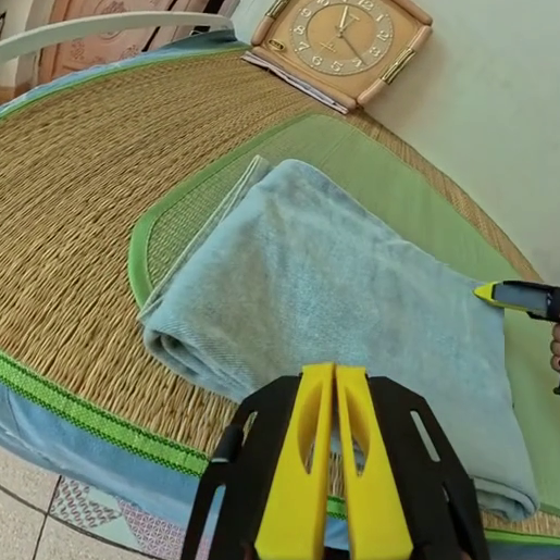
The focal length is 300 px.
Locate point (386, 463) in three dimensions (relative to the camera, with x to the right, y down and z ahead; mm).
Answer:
(28, 47, 66)

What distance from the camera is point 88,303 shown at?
8.97 inches

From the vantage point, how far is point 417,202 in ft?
2.376

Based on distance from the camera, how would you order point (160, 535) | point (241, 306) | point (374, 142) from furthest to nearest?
1. point (374, 142)
2. point (160, 535)
3. point (241, 306)

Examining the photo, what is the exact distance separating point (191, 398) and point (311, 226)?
21.5 cm

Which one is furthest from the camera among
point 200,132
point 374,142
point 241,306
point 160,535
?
point 374,142

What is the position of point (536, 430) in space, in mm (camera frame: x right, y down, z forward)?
(469, 242, 376)

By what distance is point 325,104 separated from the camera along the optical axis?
888 mm

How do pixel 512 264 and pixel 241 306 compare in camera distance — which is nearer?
pixel 241 306

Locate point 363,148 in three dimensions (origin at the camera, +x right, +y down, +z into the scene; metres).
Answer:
(0.203, -0.359, 0.779)

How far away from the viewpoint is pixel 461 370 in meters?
0.328

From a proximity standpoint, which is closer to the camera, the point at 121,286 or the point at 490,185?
the point at 121,286

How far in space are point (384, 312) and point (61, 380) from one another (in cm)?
30.1

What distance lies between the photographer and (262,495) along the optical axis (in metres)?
0.062

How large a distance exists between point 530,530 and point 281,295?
49.0 cm

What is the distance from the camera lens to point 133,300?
0.822 ft

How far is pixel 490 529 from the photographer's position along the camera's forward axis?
0.215 m

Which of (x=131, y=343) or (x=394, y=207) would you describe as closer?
(x=131, y=343)

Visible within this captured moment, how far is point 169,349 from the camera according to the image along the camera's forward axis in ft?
0.604

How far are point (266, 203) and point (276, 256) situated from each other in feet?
0.221

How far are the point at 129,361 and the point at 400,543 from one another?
0.220 meters

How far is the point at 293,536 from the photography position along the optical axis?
51 millimetres

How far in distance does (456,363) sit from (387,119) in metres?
0.985
